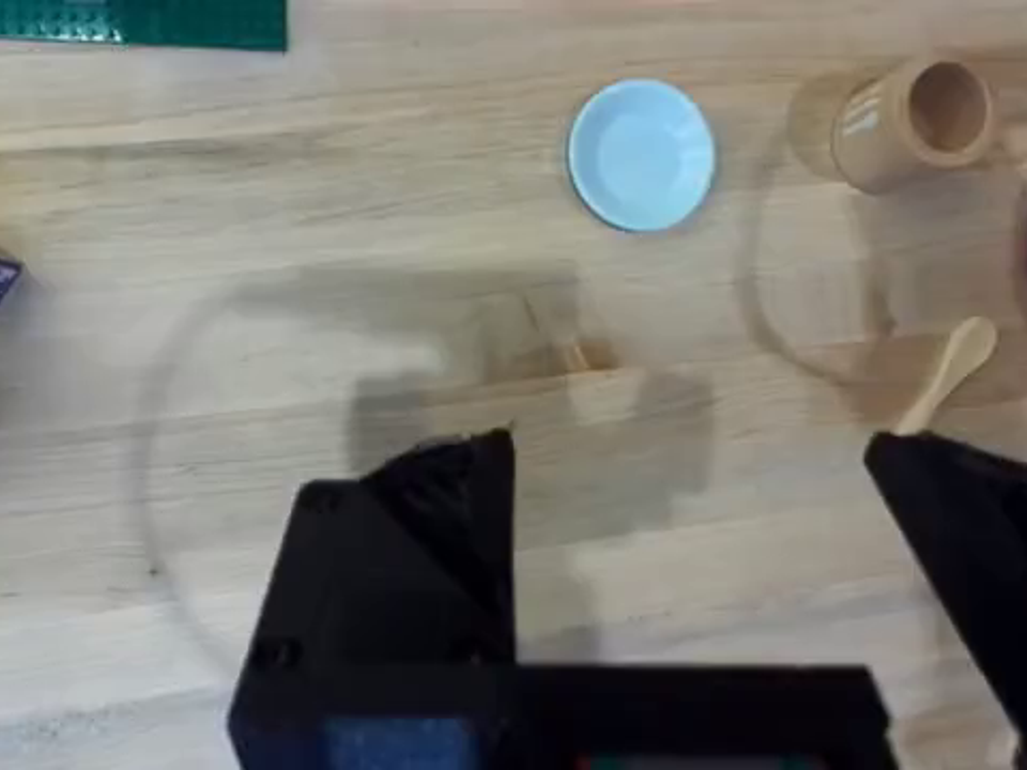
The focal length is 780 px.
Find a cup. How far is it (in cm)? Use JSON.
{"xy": [914, 129], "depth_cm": 42.2}
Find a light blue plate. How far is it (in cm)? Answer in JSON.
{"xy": [642, 148], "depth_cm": 41.9}
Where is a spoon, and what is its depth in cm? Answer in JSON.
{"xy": [972, 343], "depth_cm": 45.1}
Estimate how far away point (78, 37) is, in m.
0.378
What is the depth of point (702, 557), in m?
0.436
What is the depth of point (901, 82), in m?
0.384
